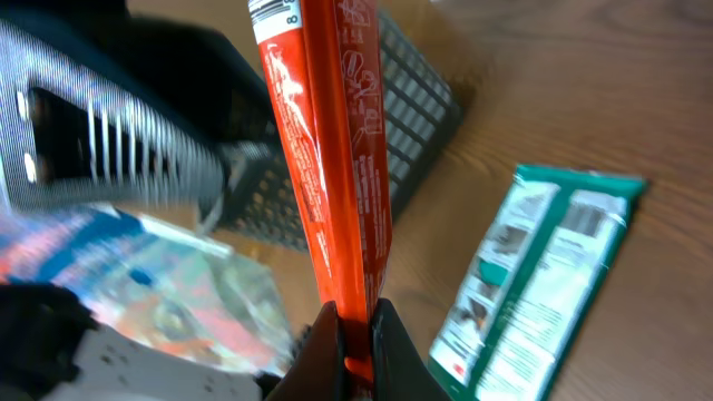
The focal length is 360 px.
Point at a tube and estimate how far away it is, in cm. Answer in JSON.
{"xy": [333, 145], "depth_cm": 7.7}
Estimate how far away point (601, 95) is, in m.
0.42
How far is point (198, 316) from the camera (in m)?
1.00
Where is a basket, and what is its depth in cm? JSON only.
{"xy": [423, 95], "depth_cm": 54.1}
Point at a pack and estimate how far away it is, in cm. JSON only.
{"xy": [535, 277], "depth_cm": 37.1}
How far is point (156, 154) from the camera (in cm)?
11.2
